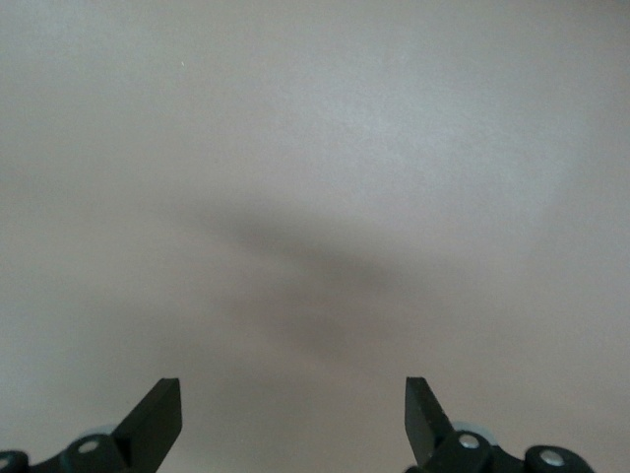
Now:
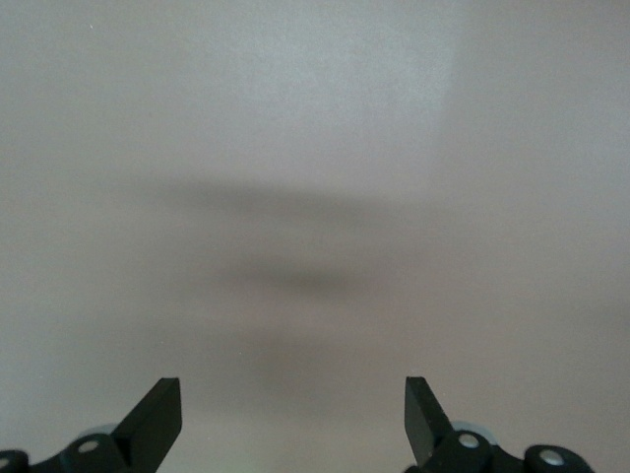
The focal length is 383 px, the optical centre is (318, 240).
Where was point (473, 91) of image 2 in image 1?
[583, 213]
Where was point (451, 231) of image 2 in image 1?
[521, 365]
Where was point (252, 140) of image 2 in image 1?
[317, 210]
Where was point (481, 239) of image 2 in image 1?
[556, 384]
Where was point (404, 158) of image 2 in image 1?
[484, 269]
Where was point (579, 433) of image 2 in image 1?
out of view
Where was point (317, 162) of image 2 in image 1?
[383, 250]
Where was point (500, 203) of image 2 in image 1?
[589, 347]
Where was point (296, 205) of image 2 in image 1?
[348, 292]
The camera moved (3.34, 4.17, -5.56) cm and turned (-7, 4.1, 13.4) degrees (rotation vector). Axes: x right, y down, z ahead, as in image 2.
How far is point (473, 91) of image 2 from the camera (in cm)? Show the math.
Match in image 1: (583, 213)
Lens distortion: small
Without the rotation = (583, 213) rotated by (7, -4.1, -13.4) degrees = (532, 111)
Disparity in x = 532 − 473 = 59 px
Pixels from centre = 532 − 318 = 214 px
Depth = (focal length × move right − pixels from centre × move ahead) / disparity = (383 × 3.34 − 214 × (-5.56)) / 59 = (1279.22 − (-1189.84)) / 59 = 2469.06 / 59 = 41.8 cm
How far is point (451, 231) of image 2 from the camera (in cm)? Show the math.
Match in image 1: (521, 365)
Lens distortion: small
Without the rotation = (521, 365) rotated by (7, -4.1, -13.4) degrees = (500, 268)
Disparity in x = 500 − 451 = 49 px
Pixels from centre = 500 − 318 = 182 px
Depth = (focal length × move right − pixels from centre × move ahead) / disparity = (383 × 3.34 − 182 × (-5.56)) / 49 = (1279.22 − (-1011.92)) / 49 = 2291.14 / 49 = 46.8 cm
